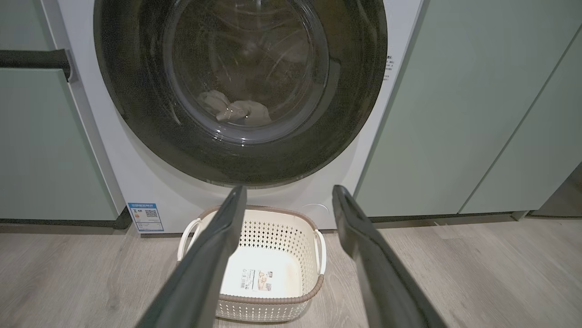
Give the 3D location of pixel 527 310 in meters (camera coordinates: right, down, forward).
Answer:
(0.648, 0.413, 0.554)

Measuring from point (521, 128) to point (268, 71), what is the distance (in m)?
0.684

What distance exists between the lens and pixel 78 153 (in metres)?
0.443

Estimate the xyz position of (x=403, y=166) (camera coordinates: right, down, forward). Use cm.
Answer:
(29.5, 1.9, 57.6)

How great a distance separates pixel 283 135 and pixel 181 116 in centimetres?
20.9

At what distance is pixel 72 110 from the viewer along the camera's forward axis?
15.53 inches

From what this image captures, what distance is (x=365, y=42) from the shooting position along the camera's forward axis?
1.183 ft

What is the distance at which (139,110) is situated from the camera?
38.3 centimetres

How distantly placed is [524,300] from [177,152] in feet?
3.245

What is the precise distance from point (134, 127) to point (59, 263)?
1.577 feet

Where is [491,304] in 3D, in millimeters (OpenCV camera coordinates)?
(542, 393, 564)

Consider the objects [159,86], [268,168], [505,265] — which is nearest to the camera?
[159,86]

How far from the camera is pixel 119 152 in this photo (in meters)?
0.452

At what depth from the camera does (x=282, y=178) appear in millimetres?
491

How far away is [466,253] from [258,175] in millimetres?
739

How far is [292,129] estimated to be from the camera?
19.08 inches

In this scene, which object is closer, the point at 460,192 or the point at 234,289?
the point at 234,289

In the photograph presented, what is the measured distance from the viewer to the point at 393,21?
376mm

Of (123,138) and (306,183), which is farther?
(306,183)

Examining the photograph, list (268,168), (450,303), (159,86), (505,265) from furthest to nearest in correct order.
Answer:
(505,265)
(450,303)
(268,168)
(159,86)

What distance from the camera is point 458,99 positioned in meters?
0.486

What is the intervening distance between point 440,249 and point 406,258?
0.473 feet
